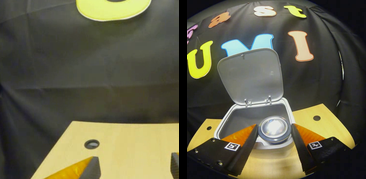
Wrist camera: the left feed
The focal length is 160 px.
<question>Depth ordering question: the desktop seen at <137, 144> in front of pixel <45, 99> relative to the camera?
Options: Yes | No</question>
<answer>Yes</answer>
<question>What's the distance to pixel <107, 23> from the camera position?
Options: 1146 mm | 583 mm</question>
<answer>583 mm</answer>
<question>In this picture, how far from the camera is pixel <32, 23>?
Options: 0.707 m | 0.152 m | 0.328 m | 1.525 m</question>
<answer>0.707 m</answer>
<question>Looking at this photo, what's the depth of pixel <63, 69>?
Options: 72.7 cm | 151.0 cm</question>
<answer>72.7 cm</answer>
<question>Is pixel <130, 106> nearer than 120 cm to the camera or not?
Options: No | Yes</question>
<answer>Yes</answer>
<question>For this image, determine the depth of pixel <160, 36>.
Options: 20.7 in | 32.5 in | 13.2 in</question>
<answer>20.7 in</answer>
